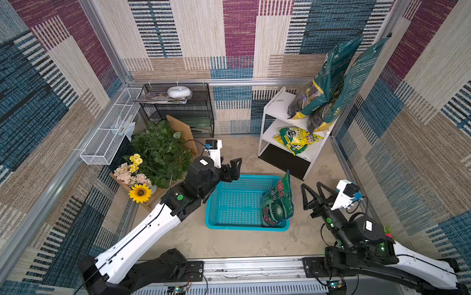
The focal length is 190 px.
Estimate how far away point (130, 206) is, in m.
0.978
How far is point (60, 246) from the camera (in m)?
0.591
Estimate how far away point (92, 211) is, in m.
0.727
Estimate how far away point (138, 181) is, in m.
0.768
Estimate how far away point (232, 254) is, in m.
0.795
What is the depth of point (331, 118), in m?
0.658
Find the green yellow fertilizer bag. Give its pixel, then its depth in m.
(296, 140), 0.898 m
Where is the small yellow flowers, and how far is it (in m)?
(136, 159), 0.713 m
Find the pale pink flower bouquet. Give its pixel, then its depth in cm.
(123, 172), 75.8 cm
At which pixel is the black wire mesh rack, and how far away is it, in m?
(196, 112), 1.128 m
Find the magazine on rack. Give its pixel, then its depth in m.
(161, 97), 0.912 m
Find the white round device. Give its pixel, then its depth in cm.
(177, 91), 90.4 cm
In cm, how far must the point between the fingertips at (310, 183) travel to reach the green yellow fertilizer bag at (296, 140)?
32.4
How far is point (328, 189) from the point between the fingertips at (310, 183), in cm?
6.1
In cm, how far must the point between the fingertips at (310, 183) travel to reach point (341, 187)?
11.1
